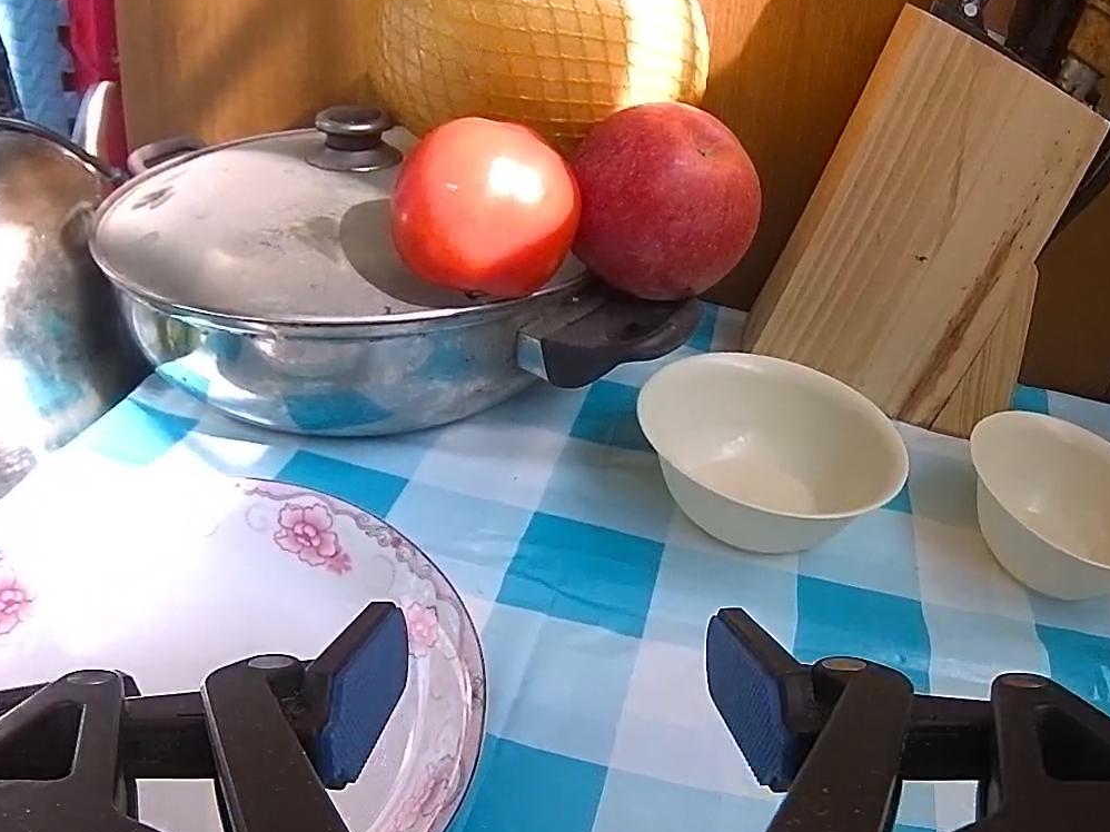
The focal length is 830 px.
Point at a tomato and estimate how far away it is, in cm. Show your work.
Position in the image: (486, 210)
Endpoints: (393, 186), (577, 227)
Apparent span = sqrt((577 - 393)^2 + (227 - 186)^2) = 189 px
Physical span ≈ 6.8 cm
Distance = focal length * physical span / apparent span = 830 * 6.8 / 189 = 29.9 cm
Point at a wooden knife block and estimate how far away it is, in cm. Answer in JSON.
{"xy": [900, 285], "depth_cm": 39.5}
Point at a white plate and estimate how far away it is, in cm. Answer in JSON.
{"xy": [264, 566], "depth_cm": 28.0}
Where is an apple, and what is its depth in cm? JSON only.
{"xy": [672, 190], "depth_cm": 30.7}
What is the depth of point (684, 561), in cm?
32.8
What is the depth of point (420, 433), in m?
0.380
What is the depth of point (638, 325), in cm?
34.4
